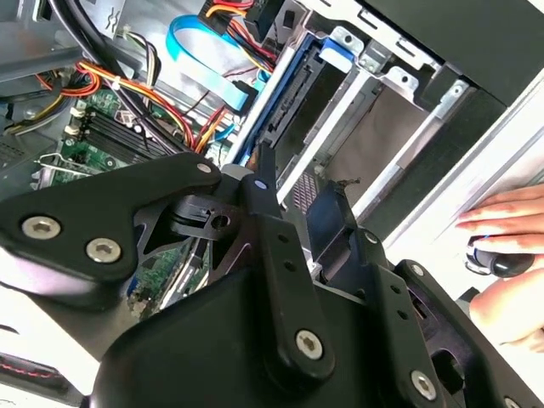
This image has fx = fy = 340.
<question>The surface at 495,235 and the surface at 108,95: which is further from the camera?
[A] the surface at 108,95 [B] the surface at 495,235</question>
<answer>B</answer>
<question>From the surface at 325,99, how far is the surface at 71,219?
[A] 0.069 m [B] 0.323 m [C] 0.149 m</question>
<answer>C</answer>
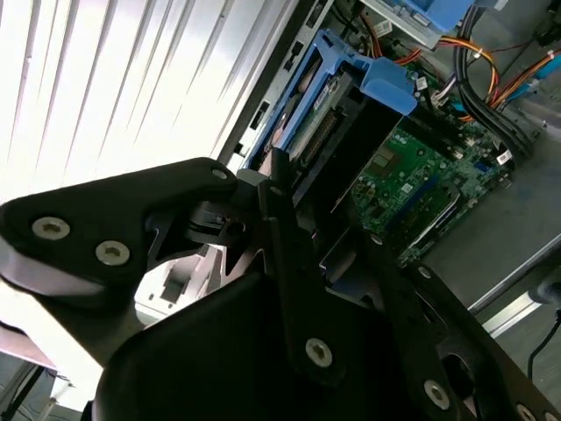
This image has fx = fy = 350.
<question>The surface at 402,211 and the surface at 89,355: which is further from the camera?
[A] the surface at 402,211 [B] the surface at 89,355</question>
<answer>A</answer>
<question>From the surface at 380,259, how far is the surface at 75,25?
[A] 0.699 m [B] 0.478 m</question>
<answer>B</answer>
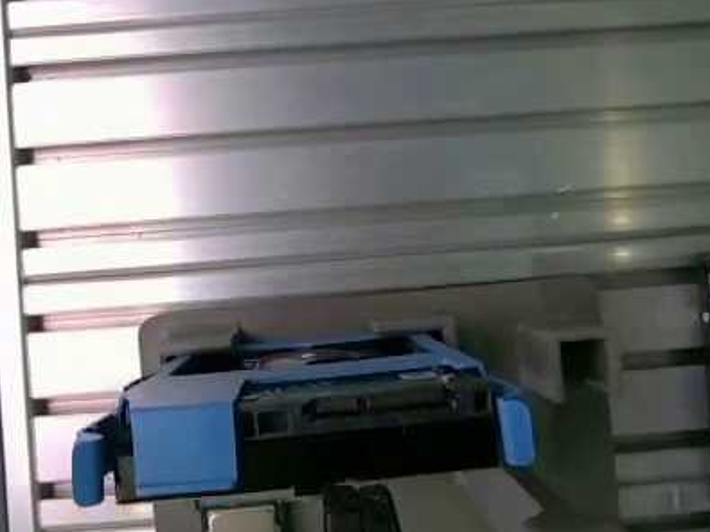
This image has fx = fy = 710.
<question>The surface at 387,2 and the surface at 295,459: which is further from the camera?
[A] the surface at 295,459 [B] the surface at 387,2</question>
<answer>B</answer>
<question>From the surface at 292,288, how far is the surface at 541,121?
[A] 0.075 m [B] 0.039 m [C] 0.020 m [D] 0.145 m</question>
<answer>D</answer>
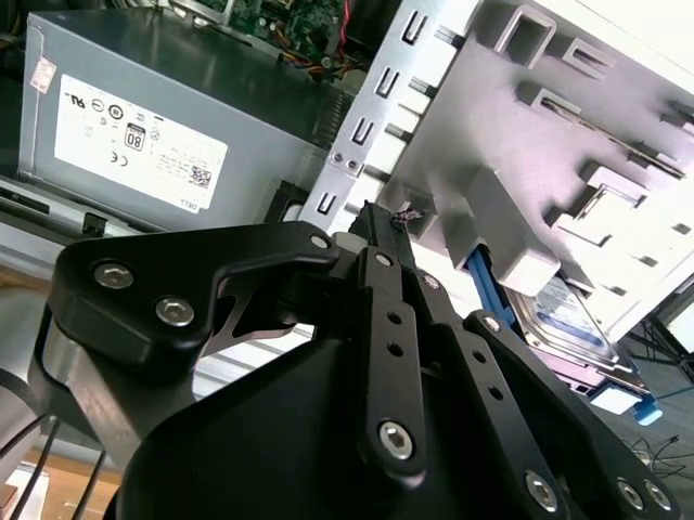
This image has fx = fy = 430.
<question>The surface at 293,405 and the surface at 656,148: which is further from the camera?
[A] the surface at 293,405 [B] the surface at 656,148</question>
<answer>B</answer>
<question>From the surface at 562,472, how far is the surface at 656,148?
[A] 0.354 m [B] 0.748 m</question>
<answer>A</answer>
